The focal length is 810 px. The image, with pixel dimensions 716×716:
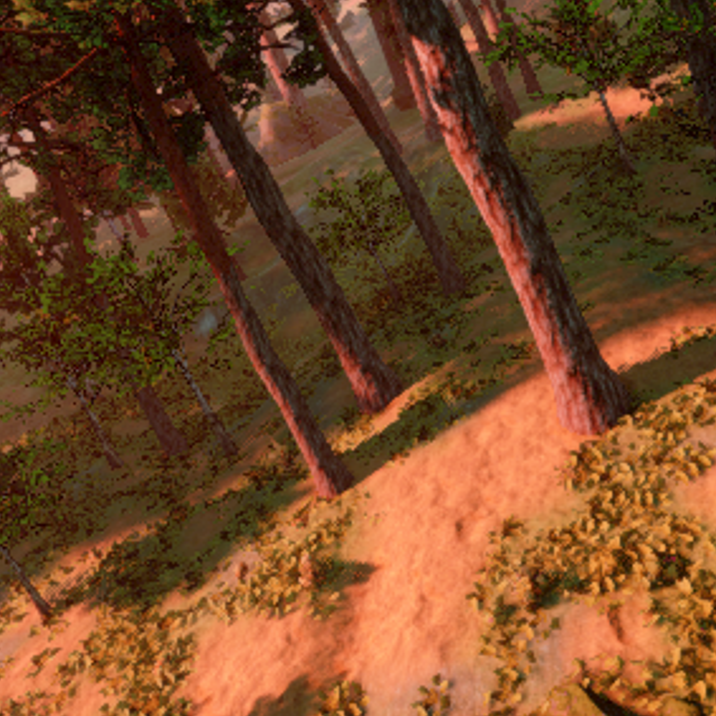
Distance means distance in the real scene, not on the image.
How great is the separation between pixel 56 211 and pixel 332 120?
3753 centimetres

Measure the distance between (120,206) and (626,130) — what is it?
21117 mm

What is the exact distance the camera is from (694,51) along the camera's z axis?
2002cm

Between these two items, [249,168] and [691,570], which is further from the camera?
[249,168]

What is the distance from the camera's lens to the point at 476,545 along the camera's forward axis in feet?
54.3

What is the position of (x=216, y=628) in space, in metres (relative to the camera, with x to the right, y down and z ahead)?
(-2.90, 5.61, 18.81)

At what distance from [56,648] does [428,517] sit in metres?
9.85

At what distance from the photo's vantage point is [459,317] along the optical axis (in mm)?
24483

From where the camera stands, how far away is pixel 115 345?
26993 mm

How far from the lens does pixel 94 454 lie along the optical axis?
3323cm

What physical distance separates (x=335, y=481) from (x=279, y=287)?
20.5 meters

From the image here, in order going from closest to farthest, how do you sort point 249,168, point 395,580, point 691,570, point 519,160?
point 691,570, point 395,580, point 249,168, point 519,160

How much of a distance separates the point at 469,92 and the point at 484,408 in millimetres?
8362

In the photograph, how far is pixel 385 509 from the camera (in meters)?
19.3

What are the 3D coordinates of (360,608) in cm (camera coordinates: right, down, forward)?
(17, 495, 1754)

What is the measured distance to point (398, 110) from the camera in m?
54.0

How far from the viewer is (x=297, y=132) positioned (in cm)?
5742

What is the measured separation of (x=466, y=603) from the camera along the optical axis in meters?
15.5

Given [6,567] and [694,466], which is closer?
[694,466]

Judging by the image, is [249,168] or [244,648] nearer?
[244,648]

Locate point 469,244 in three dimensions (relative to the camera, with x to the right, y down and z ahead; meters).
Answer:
(4.59, -4.70, 32.05)

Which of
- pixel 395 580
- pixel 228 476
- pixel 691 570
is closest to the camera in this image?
pixel 691 570

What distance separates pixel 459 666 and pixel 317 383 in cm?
1447
